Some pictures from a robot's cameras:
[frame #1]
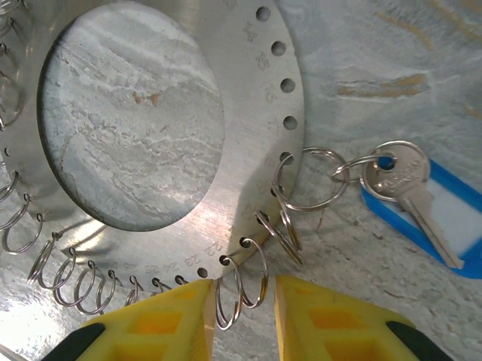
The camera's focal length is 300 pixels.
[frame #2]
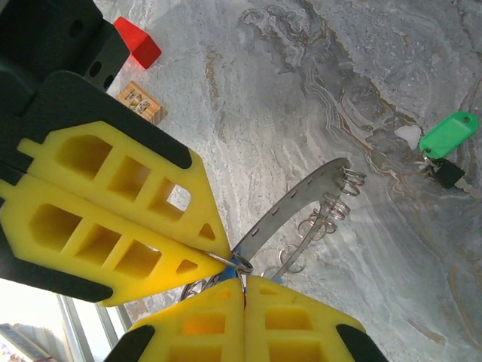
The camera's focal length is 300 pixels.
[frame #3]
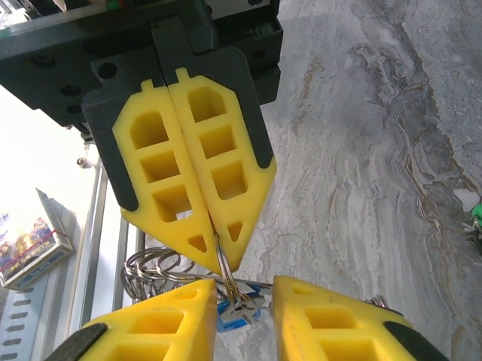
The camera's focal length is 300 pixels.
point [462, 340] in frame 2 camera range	19cm.
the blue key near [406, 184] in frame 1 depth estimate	9cm.
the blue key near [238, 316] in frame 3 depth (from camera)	11cm.
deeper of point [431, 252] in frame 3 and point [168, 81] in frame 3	Point [431, 252] in frame 3.
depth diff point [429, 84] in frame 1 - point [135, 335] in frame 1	2cm.
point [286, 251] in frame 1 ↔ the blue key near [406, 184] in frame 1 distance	4cm.
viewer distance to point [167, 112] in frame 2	32cm.
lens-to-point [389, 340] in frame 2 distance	21cm.
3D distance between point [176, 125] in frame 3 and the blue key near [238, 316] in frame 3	7cm.
